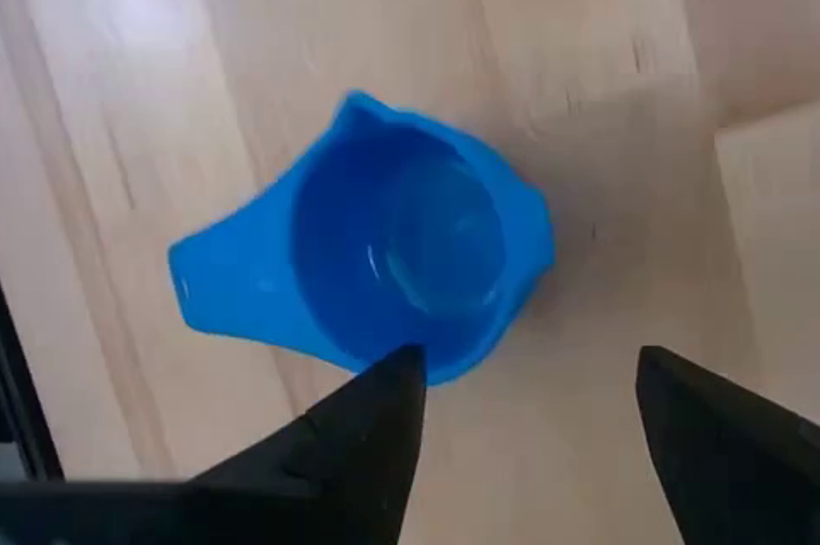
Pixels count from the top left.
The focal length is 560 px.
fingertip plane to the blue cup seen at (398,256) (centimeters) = 4.6
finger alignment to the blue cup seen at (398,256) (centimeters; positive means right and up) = [-3.3, +0.7]
